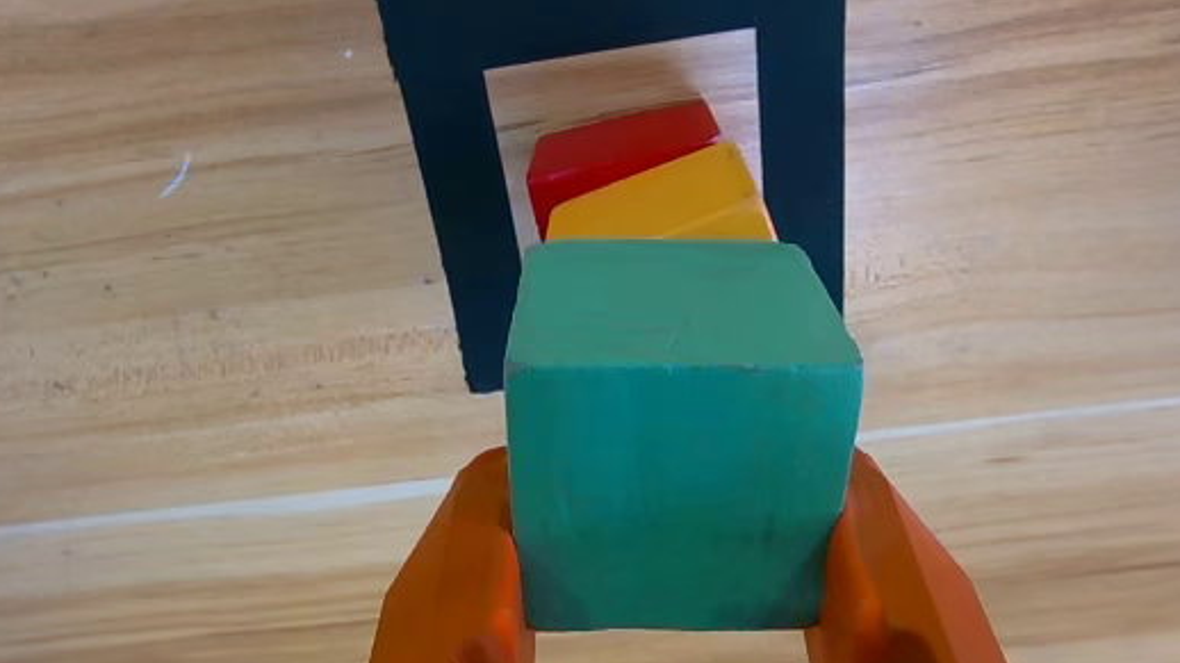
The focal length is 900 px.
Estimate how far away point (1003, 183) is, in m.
0.218
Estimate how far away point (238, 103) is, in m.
0.208
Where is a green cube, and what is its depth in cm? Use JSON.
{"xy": [682, 429], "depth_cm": 10.1}
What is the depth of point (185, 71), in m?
0.205
